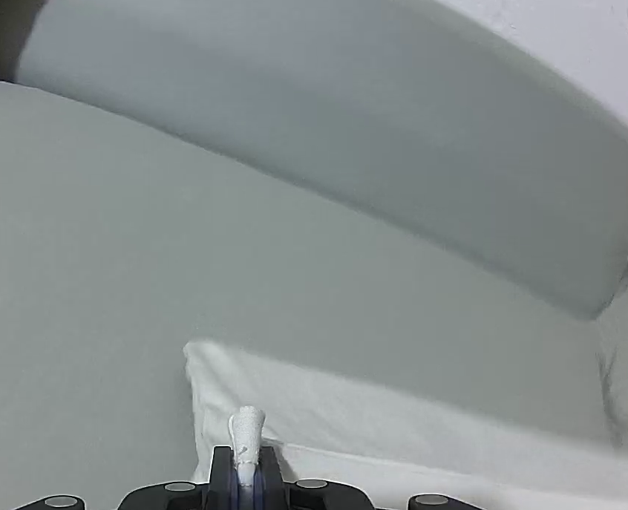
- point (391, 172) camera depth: 0.622 m.
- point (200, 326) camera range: 0.356 m.
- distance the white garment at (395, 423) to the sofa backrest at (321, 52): 0.420 m.
